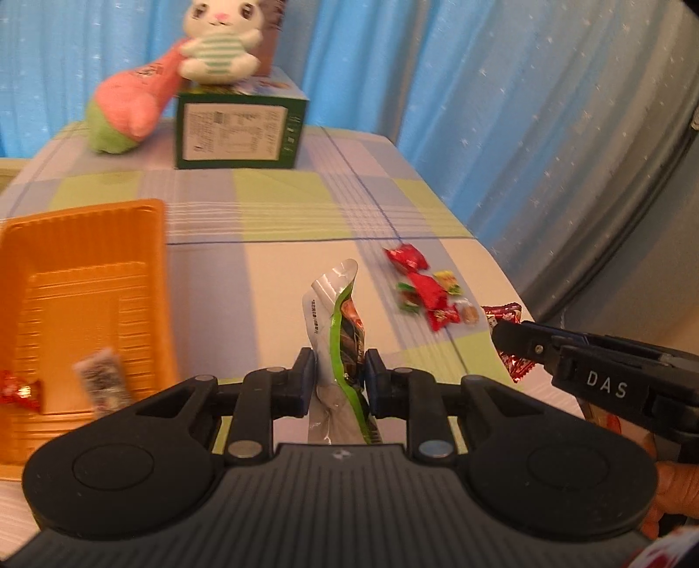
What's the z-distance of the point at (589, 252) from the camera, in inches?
40.6 in

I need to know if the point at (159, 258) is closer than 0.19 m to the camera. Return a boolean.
false

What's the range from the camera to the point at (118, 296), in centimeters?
28.0 cm

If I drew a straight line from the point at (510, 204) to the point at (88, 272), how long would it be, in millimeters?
1151 mm

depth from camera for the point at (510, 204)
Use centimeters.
100.1 cm

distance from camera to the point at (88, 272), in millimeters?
283 mm

